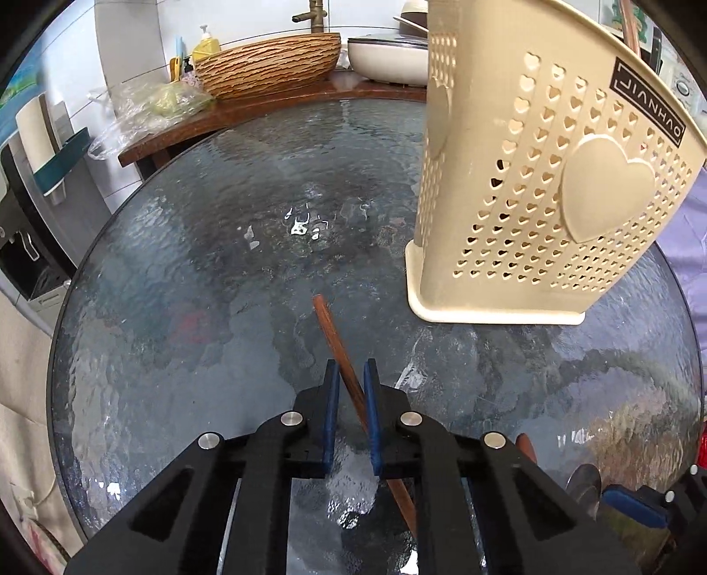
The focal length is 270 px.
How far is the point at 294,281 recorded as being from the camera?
0.544 feet

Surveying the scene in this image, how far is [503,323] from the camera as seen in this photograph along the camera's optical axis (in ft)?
0.47

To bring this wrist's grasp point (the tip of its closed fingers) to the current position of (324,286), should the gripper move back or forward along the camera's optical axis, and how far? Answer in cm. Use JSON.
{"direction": "forward", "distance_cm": 3.3}

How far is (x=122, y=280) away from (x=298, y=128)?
29.8 cm

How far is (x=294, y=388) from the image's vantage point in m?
0.13

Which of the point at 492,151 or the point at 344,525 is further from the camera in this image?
the point at 344,525

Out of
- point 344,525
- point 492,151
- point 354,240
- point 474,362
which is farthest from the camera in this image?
point 354,240

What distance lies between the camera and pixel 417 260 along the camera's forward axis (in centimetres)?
16.1

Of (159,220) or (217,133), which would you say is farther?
(217,133)

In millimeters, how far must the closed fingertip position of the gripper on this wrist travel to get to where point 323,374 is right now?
15

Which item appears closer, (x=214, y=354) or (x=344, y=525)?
(x=344, y=525)

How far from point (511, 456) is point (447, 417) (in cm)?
6.2

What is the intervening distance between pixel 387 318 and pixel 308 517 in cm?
11.2

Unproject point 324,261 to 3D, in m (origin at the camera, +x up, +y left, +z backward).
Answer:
(0.023, 0.019, -0.175)

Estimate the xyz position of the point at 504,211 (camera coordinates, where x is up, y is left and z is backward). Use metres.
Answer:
(0.031, -0.054, -0.082)

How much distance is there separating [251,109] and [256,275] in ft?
1.61

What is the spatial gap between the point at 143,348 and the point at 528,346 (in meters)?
0.24

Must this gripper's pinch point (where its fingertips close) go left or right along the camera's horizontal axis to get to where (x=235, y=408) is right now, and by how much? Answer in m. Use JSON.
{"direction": "left", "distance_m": 0.060}

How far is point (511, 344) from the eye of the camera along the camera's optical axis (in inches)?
5.42

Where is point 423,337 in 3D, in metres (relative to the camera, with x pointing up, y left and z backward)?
(-0.022, -0.038, -0.143)

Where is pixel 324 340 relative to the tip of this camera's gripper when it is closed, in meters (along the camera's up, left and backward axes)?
(0.012, 0.015, -0.013)

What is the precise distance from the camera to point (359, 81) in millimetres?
522

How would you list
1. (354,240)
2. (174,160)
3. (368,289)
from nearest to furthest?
(368,289), (354,240), (174,160)

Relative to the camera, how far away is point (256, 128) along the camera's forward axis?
1.114ft

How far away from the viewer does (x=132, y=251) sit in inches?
7.52

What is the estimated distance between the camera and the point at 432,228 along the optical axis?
0.350ft

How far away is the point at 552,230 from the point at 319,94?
56.1cm
